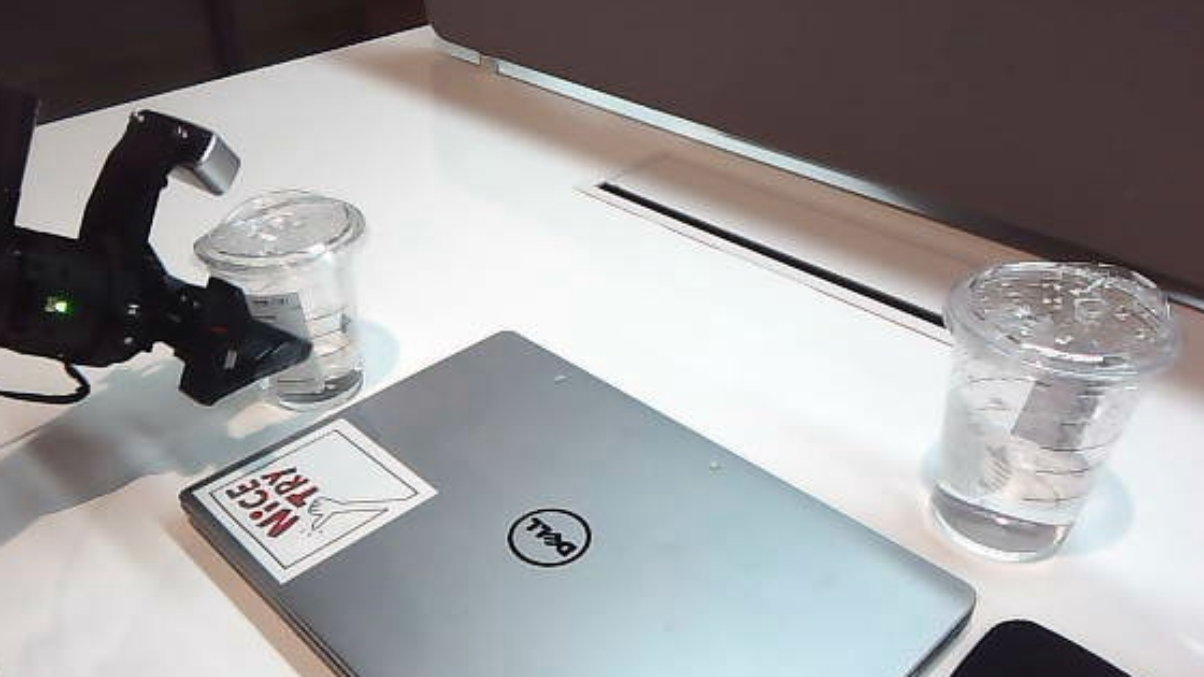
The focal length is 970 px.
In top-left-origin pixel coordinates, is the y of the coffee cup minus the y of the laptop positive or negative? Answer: Negative.
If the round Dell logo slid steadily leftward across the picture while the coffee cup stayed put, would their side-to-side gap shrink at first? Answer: Yes.
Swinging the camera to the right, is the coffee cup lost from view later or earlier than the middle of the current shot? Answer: Earlier.
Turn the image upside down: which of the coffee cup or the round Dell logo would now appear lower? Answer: The coffee cup.
